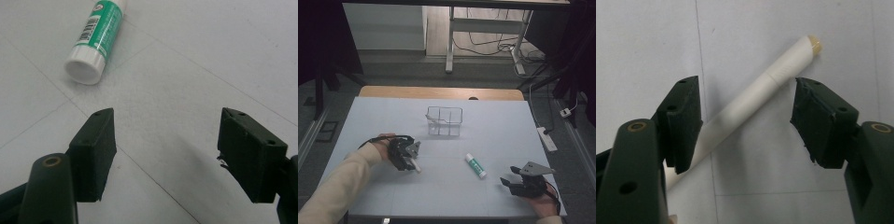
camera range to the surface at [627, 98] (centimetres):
11.5
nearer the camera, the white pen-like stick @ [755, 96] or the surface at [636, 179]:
surface at [636, 179]
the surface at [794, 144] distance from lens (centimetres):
11.2
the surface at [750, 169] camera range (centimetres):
11.5
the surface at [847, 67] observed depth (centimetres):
10.7
